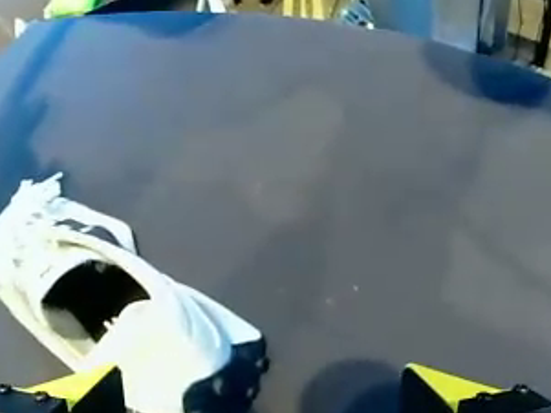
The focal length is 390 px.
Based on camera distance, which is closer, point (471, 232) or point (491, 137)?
point (471, 232)

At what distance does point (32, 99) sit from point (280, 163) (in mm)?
484

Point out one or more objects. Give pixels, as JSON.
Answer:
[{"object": "sneaker", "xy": [123, 328]}]

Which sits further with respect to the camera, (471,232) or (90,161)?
(90,161)

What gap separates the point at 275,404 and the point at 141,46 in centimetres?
49.5

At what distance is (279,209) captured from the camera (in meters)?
0.298

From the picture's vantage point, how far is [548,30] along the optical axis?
0.878 metres

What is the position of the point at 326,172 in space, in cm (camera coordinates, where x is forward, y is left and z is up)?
(30.5, -4.1, 2.7)

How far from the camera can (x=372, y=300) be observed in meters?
0.243

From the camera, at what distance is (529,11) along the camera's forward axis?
4.667 feet

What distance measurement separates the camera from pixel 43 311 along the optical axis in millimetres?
191

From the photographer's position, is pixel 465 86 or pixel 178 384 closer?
pixel 178 384

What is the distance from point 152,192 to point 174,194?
0.026m

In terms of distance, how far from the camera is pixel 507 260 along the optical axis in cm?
23.0

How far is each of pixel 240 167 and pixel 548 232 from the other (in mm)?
254

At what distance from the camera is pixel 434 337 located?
0.719 feet

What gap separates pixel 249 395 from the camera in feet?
0.742

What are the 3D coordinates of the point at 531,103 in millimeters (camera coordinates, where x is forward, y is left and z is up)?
(291, -236, 98)
